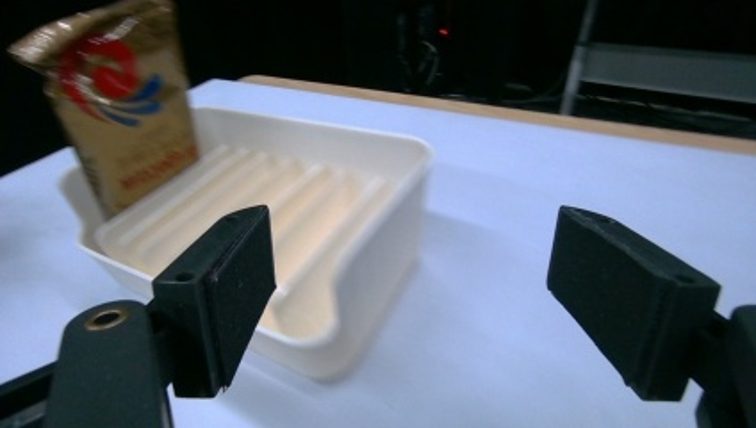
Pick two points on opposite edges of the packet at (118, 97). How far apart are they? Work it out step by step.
Actual span ≈ 8.5 cm
Edge pixels: (64, 129), (183, 60)
Span in the image = √((183 - 64)² + (129 - 60)²) = 138 px
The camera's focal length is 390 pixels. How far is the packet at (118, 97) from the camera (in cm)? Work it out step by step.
Distance = focal length · actual span / span in the image = 390 · 8.5 / 138 = 24.0 cm
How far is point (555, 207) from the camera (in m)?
0.326
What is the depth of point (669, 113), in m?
1.496
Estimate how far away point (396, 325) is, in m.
0.251
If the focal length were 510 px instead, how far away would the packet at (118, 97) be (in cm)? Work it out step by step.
Distance = focal length · actual span / span in the image = 510 · 8.5 / 138 = 31.4 cm
